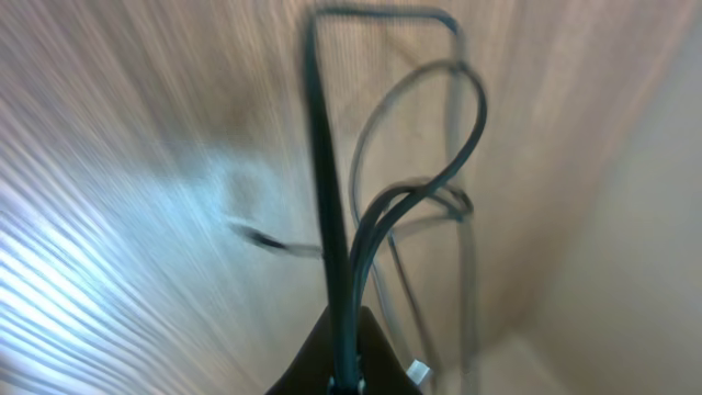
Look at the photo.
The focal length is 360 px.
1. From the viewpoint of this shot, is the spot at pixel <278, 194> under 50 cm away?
yes
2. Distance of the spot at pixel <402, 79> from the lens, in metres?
0.23 m
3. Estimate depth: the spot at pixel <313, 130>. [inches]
9 in
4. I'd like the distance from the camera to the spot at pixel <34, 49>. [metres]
0.14 m
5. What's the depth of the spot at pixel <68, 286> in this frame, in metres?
0.22 m
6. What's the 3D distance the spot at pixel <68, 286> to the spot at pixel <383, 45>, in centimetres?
24 cm
